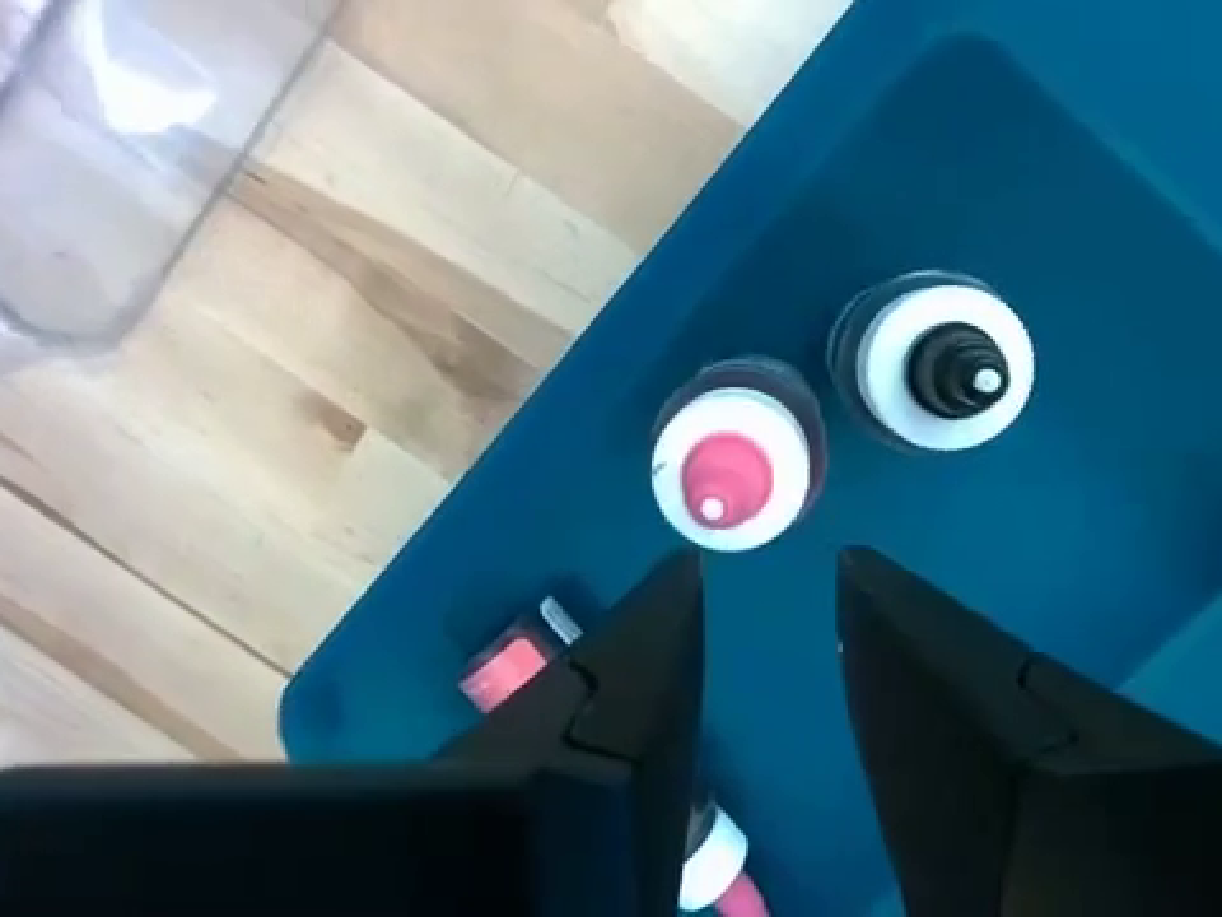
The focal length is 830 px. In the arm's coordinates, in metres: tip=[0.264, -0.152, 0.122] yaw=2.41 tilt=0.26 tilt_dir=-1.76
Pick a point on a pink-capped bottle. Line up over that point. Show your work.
Pink-capped bottle: at (737, 477)
Spot straight below the gripper: (797, 539)
Offset right in the picture ≈ -0.009 m
Offset up in the picture ≈ 0.010 m
Picture right, in the arm's axes = (cos(yaw), sin(yaw)) = (cos(2.41), sin(2.41)) = (-0.744, 0.668)
Picture up, in the arm's axes = (-sin(yaw), cos(yaw)) = (-0.668, -0.744)
Move = offset right · picture right + offset up · picture up = -0.009 · (-0.744, 0.668) + 0.010 · (-0.668, -0.744) = (0.000, -0.013) m
New position = tip + move = (0.264, -0.152) + (0.000, -0.013) = (0.264, -0.165) m
Distance to move = √(0.000² + (-0.013)²) = 0.013 m
Lined up before the move (within 0.02 m)? 0.013 < 0.02, so yes
